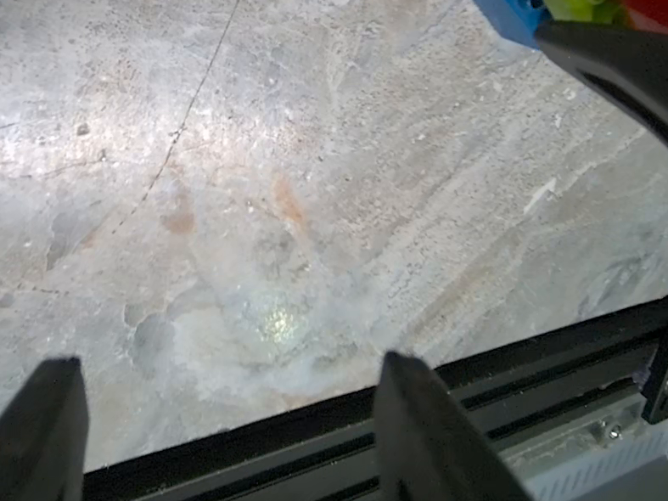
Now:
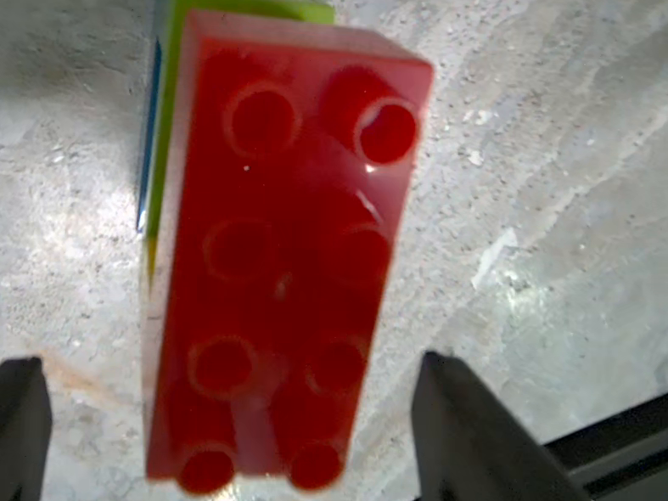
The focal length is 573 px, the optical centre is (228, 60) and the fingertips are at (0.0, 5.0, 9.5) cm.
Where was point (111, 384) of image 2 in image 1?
[311, 220]
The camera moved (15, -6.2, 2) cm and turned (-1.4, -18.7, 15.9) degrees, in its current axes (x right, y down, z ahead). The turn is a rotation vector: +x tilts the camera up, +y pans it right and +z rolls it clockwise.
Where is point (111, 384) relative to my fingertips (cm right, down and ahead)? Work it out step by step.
Match in image 1: (311, 220)
Lens distortion: small
Without the rotation = (311, 220) rotated by (1.4, 18.7, -15.9) degrees = (562, 164)
Parallax in x = 562 - 111 = 451 px
Pixels from centre = 562 - 228 = 334 px
Depth = (focal length × move right - pixels from centre × move ahead) / parallax = (573 × 15 - 334 × 2) / 451 = (8595 - 668) / 451 = 7927 / 451 = 17.6 cm
Right of the camera ≈ -3.6 cm
Down from the camera ≈ 9.3 cm
From the fingertips = (right, down, depth) - fingertips = (-3.6, 9.3, 17.6) - (0.0, 5.0, 9.5) = (-3.6, 4.3, 8.1) cm
If I closed now, would that point be between the fingertips? no
